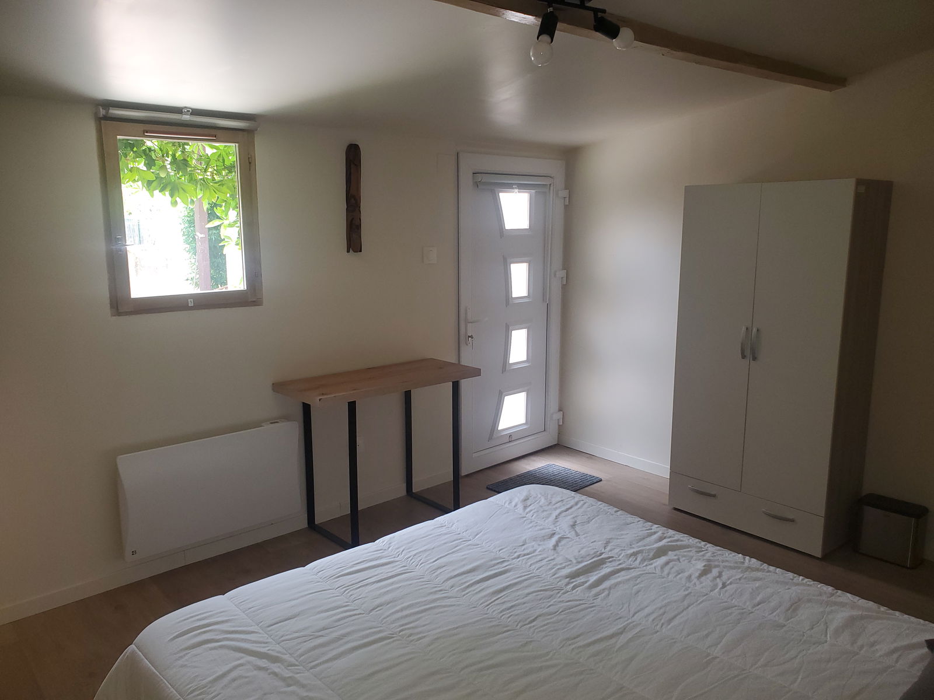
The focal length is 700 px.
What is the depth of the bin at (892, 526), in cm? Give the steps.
Endpoints: (892, 497), (892, 563)
Actual size ≈ 30.9 cm
Size in the image = 563 - 497 = 66 px
Distance from the camera = focal length × actual size / size in the image = 700 × 30.9 / 66 = 327.7 cm
